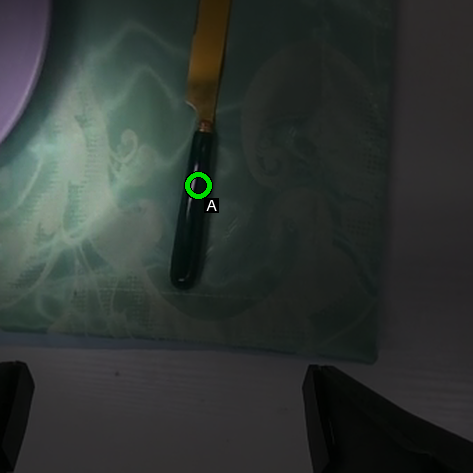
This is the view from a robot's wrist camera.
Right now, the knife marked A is 6 in from the gripper tips.
